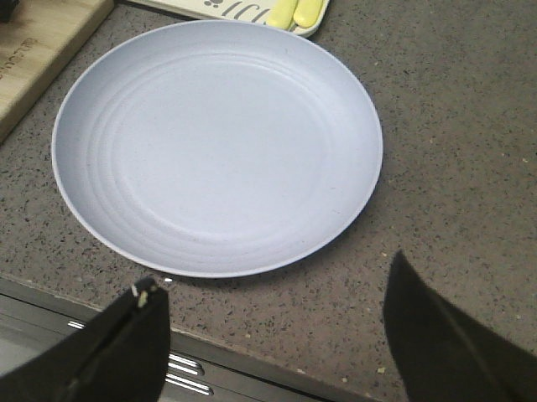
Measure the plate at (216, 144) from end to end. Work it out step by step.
True size ≈ 22.5 cm
Edge pixels: (51, 149), (382, 149)
Size in the image = 382 - 51 = 331 px
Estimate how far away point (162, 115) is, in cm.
33.2
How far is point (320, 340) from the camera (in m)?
0.25
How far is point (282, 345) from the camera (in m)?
0.24
